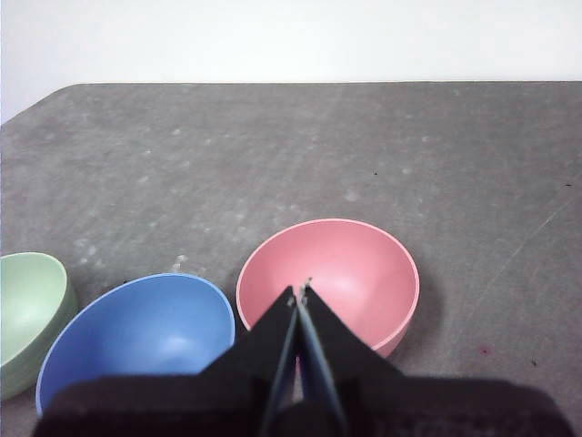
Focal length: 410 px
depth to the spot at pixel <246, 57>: 80.8 cm
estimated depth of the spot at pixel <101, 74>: 92.0 cm
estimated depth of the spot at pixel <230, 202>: 54.3 cm
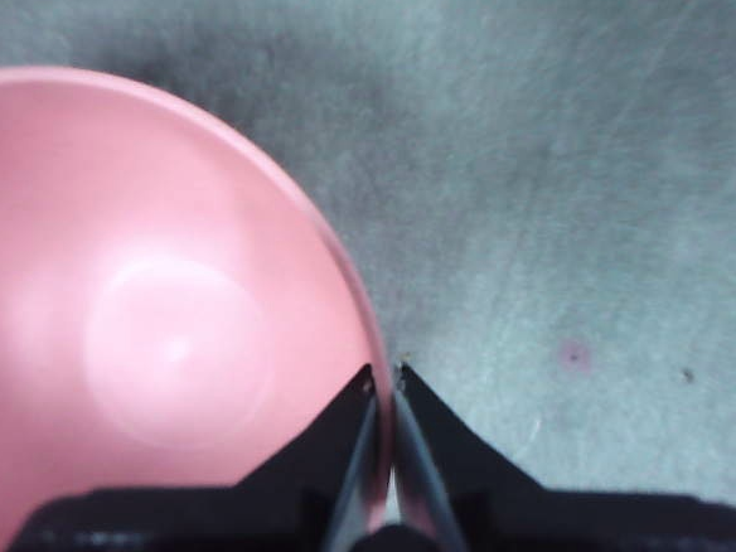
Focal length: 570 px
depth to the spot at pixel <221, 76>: 19.1 cm
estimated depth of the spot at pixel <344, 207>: 19.2 cm
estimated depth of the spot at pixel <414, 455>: 9.5 cm
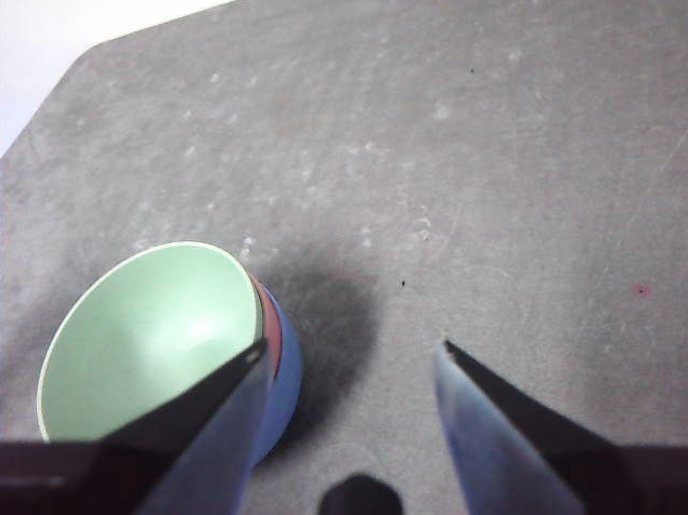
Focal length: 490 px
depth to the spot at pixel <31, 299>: 56.1 cm
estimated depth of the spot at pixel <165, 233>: 52.9 cm
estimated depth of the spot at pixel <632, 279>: 30.8 cm
